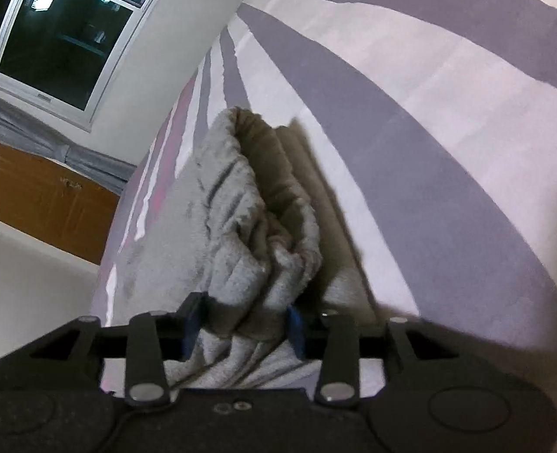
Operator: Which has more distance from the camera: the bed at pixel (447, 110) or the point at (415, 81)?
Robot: point at (415, 81)
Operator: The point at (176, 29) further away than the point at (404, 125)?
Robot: yep
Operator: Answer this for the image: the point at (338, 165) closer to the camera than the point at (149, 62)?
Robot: yep
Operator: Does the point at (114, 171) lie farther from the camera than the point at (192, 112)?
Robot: yep
